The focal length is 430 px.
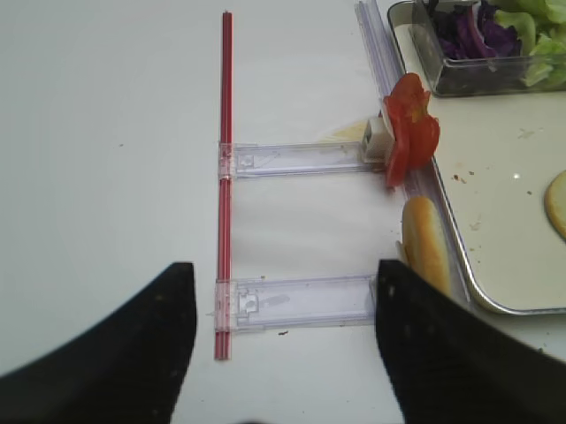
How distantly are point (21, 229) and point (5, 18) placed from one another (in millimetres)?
295

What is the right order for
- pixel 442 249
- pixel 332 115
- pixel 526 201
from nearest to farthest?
pixel 442 249 < pixel 526 201 < pixel 332 115

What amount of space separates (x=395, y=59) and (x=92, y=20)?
34.9 centimetres

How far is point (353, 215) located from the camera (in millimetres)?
370

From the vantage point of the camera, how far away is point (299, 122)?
42.9 cm

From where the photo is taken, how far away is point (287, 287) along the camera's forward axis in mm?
334

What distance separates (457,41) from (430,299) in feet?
1.39

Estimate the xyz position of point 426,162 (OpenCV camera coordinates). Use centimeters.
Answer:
(12.3, -2.5, 37.4)

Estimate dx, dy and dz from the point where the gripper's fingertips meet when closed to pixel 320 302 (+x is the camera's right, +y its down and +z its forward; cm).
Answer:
(2.7, 5.6, 20.6)

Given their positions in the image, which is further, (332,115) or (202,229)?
(332,115)

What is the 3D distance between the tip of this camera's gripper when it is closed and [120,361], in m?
0.06

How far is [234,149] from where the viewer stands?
407 mm

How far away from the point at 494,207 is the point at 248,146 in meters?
0.22

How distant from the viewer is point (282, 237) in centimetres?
35.9

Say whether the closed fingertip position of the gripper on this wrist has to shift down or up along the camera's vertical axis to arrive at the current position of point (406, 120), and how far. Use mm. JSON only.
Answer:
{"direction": "up", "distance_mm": 84}

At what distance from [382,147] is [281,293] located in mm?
151

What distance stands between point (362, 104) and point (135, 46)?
0.849 ft

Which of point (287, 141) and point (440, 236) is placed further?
point (287, 141)

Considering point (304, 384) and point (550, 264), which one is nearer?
point (304, 384)

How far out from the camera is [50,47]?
0.48m

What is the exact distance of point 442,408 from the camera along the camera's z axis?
79mm

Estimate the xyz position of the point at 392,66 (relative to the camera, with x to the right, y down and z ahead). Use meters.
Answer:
(0.117, -0.135, 0.469)

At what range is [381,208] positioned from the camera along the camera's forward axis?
0.37 meters

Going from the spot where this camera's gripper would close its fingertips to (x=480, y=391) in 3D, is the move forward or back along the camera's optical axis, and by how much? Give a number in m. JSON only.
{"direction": "back", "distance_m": 0.056}

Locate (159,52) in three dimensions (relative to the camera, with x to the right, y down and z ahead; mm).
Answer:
(-137, -154, 479)

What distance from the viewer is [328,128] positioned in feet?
1.40

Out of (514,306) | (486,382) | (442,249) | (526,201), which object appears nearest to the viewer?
(486,382)
